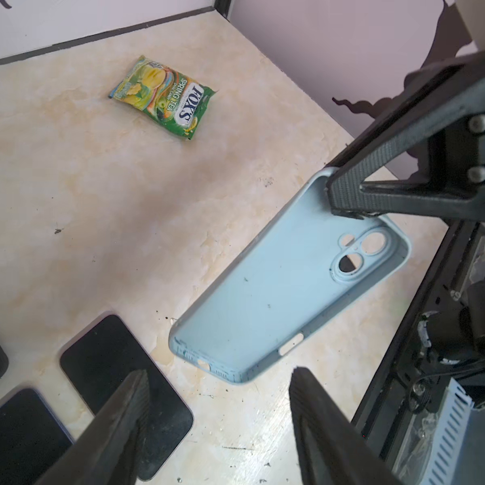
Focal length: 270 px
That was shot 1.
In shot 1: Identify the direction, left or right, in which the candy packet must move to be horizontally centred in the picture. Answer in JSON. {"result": "right"}
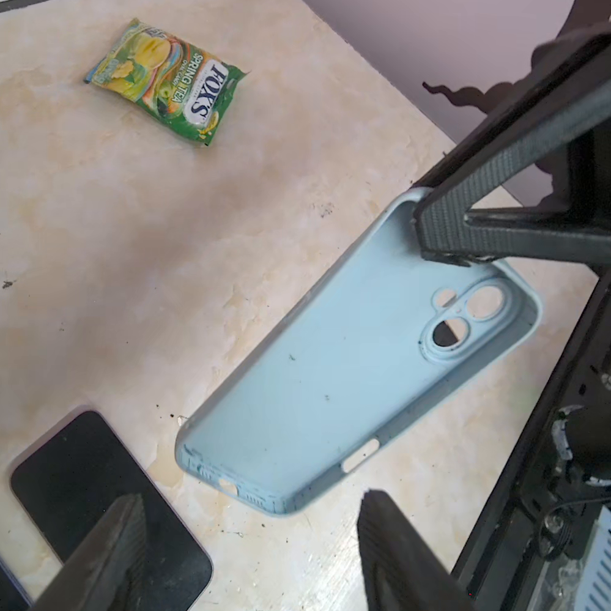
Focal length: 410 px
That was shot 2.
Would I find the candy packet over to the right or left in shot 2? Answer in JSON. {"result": "left"}
